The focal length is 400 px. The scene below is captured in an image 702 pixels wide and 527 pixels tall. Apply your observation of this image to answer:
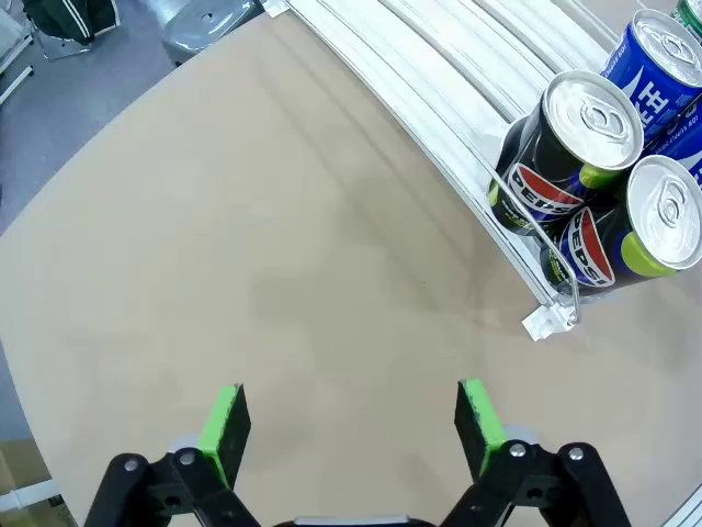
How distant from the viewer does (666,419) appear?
0.721ft

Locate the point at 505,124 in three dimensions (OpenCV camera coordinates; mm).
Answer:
(115, -107, 270)

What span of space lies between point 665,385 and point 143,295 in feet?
1.371

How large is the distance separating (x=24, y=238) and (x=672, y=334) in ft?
1.994

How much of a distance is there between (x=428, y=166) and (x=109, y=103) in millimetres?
1754

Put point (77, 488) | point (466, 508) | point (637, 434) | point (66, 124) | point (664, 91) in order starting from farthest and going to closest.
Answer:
point (66, 124) > point (77, 488) > point (637, 434) > point (664, 91) > point (466, 508)

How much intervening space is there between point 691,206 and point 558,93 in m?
0.081

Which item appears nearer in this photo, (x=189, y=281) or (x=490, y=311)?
(x=490, y=311)

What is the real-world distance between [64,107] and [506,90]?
2075mm

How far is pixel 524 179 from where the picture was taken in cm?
18.5

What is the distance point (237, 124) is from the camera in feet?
0.988

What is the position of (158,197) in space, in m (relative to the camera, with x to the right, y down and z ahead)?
(-0.162, -0.058, 0.298)

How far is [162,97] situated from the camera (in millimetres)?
318

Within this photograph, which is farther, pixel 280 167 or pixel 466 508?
pixel 280 167

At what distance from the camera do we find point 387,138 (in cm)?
28.4

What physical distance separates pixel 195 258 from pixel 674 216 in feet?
0.989

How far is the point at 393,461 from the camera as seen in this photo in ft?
0.796

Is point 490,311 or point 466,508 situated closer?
point 466,508

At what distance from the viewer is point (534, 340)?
24.4 cm

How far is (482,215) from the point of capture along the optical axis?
10.15 inches

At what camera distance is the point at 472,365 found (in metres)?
0.249

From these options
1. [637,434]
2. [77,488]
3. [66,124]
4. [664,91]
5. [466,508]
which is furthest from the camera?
[66,124]

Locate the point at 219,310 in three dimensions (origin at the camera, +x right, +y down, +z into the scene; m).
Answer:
(-0.096, 0.032, 0.274)
